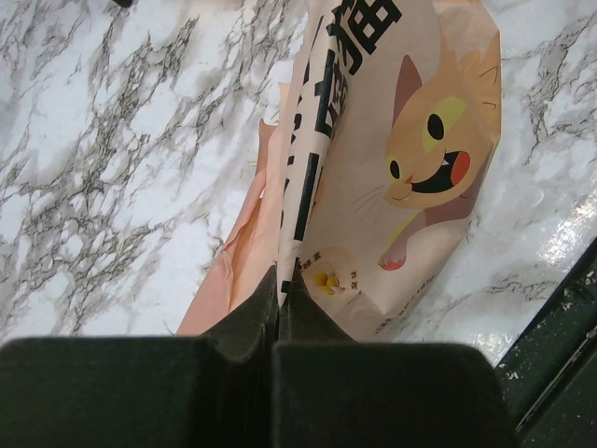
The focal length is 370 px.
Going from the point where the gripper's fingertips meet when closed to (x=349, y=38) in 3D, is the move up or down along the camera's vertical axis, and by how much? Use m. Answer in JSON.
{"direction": "up", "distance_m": 0.078}

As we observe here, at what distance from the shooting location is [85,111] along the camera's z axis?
1.253 ft

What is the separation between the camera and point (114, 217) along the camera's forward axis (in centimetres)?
35.5

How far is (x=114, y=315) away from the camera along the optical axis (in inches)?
13.54

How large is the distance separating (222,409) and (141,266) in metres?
0.321

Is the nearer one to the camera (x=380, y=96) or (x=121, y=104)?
(x=380, y=96)

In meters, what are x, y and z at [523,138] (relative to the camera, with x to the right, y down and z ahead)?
(0.155, -0.063, 0.252)

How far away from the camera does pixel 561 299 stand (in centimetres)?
25.0

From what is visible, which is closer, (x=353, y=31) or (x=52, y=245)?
(x=353, y=31)

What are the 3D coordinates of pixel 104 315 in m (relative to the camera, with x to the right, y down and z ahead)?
(-0.189, 0.084, 0.347)

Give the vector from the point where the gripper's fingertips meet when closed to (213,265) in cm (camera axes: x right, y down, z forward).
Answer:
(-6.9, 1.3, 16.3)

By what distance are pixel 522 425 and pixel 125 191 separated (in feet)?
1.239

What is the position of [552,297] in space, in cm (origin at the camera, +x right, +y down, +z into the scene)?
(17.2, 4.7, 24.7)

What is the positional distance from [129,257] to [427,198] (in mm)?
287

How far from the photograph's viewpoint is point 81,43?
39.4 cm

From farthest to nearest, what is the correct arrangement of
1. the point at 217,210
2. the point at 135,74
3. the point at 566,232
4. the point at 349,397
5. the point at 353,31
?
the point at 135,74, the point at 217,210, the point at 566,232, the point at 353,31, the point at 349,397

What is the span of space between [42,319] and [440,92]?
42.0 centimetres

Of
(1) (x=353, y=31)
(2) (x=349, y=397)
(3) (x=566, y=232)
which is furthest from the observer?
(3) (x=566, y=232)

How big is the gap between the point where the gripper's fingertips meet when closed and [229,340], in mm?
73

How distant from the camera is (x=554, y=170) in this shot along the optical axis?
244 millimetres

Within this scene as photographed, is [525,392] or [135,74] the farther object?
[135,74]

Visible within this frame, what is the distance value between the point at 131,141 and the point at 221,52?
0.123 meters

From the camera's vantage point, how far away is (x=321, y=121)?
0.095m

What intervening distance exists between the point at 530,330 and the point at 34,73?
0.550m

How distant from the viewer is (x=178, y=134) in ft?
1.121

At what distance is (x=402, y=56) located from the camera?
12.8cm

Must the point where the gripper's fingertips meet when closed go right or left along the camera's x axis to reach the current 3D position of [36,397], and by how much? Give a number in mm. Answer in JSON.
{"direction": "left", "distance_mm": 16}
